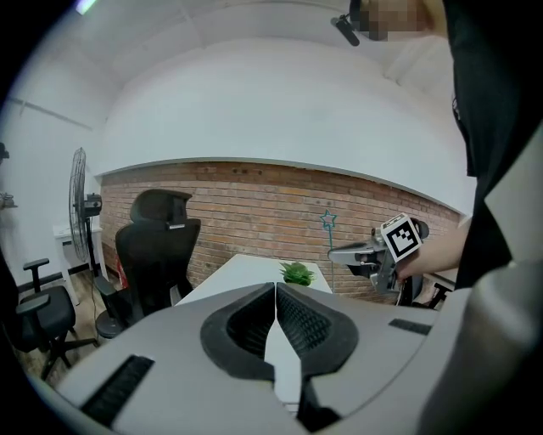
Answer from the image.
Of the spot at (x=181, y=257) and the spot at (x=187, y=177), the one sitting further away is the spot at (x=187, y=177).
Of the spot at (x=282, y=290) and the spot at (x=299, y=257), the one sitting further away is the spot at (x=299, y=257).
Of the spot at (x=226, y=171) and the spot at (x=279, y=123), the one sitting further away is the spot at (x=226, y=171).
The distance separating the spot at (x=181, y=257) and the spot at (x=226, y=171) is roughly 689 mm.
